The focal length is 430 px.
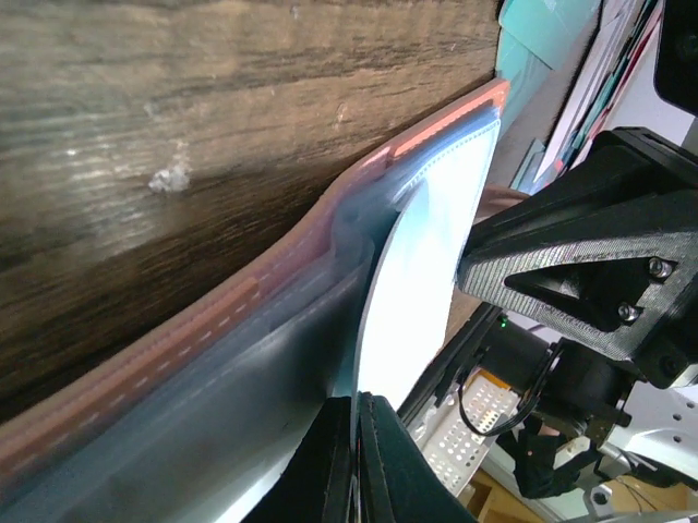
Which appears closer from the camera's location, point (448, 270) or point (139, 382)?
point (139, 382)

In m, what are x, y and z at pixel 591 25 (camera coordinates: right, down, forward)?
(0.104, -0.104, 0.184)

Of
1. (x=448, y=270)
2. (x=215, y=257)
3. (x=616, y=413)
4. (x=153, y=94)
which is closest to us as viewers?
(x=153, y=94)

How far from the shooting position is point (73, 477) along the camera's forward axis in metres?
0.04

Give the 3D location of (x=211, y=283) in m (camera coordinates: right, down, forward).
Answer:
(-0.022, 0.003, 0.065)

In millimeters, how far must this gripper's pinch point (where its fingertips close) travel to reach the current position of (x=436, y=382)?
311

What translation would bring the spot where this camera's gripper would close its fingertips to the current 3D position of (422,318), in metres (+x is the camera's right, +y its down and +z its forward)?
(0.022, -0.017, 0.043)

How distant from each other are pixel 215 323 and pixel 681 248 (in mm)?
142

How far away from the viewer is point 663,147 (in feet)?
0.54

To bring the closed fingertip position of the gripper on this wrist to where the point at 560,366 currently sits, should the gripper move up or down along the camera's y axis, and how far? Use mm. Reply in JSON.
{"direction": "down", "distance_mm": 66}

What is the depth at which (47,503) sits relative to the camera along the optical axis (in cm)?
4.3

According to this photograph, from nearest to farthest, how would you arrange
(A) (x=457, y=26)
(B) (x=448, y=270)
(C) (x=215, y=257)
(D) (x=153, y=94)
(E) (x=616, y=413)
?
(D) (x=153, y=94)
(C) (x=215, y=257)
(A) (x=457, y=26)
(B) (x=448, y=270)
(E) (x=616, y=413)

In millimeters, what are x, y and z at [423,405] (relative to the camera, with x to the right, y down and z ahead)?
(65, 131, 397)

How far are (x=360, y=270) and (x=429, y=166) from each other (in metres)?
0.03

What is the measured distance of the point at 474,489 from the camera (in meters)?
3.69

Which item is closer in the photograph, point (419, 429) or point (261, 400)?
point (261, 400)

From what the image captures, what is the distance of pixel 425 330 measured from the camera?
0.14 metres

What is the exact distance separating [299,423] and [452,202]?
0.07 m

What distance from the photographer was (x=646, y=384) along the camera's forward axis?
388 mm

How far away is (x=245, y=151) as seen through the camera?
57mm

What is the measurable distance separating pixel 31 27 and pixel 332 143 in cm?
4.5

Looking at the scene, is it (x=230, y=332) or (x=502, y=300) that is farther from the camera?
(x=502, y=300)

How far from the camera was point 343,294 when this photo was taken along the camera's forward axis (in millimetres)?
84

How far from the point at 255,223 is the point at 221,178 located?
0.039ft

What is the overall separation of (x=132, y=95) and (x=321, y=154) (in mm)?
34

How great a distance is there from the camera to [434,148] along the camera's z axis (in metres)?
0.10

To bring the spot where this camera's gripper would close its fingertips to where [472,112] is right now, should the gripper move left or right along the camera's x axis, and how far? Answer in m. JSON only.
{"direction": "right", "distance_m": 0.030}
